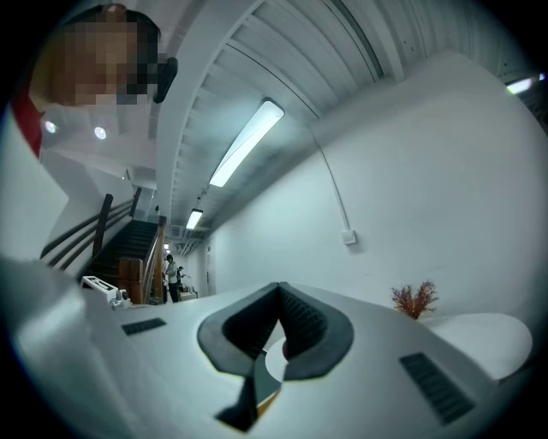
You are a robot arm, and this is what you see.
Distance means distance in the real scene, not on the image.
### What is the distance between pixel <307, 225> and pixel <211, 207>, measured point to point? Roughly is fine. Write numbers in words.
One hundred six inches

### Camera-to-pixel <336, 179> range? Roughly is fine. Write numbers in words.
Thirty-nine inches

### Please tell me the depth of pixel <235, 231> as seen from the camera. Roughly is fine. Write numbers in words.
Eighty-nine inches

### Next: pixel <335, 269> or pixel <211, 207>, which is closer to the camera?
Pixel <335, 269>

